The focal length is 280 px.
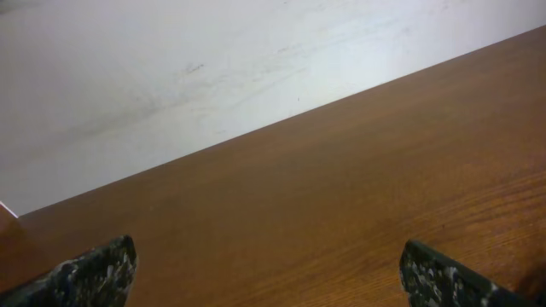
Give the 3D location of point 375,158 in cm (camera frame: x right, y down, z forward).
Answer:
(15.2, 0.6, 41.3)

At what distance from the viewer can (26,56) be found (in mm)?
500

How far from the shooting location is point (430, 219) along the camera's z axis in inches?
11.54

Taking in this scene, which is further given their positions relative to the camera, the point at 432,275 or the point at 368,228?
the point at 368,228

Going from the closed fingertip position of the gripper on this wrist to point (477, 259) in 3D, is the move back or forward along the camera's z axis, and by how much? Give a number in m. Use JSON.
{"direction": "forward", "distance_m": 0.148}

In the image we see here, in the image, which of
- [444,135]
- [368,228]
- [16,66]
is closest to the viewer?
[368,228]

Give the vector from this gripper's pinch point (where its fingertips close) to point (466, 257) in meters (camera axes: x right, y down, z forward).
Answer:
(0.175, 0.060, 0.153)

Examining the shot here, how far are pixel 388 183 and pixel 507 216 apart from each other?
0.402ft

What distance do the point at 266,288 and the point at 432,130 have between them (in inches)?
13.35

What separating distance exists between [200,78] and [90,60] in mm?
202

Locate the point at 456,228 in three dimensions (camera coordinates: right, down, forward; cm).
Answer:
(18.3, 7.4, 27.4)

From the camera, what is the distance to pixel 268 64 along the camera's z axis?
577mm

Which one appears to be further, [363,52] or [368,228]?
[363,52]

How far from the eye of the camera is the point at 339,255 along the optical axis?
291mm

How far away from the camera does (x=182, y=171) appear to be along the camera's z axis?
57.3 centimetres

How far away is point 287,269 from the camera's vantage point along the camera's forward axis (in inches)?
11.63

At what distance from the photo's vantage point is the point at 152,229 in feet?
1.425

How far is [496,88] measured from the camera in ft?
1.547

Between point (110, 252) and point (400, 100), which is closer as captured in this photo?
point (110, 252)

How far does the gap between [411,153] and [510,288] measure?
0.683 ft

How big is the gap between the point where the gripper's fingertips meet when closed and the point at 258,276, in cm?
22.8

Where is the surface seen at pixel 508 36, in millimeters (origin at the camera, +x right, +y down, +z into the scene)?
(545, -275, 638)

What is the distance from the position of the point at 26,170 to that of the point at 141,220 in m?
0.344

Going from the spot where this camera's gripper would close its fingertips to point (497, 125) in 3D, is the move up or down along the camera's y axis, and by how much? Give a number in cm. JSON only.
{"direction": "up", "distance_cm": 7.4}

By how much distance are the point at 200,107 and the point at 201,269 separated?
0.362m

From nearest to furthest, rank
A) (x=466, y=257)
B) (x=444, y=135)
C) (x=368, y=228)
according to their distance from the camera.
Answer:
(x=466, y=257) < (x=368, y=228) < (x=444, y=135)

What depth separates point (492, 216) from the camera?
0.274m
